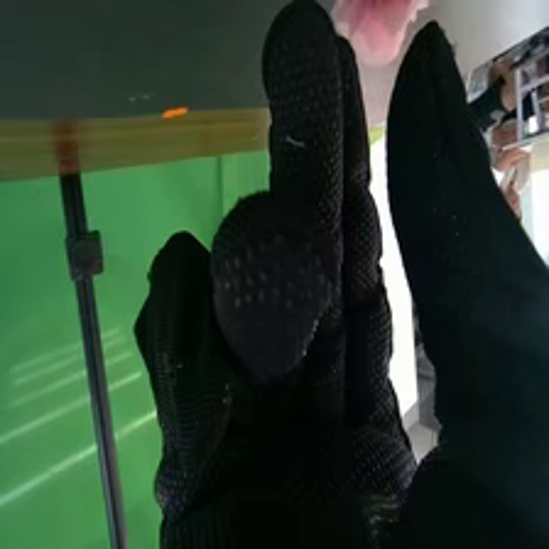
The depth of point (x=121, y=123) is 24.6 cm.
Measured from the camera, point (x=175, y=109) is 25.2 cm away.
The distance between the camera and point (x=35, y=155) comes out to 25.9 cm.
The camera depth at point (x=89, y=192) is 101.2 cm.
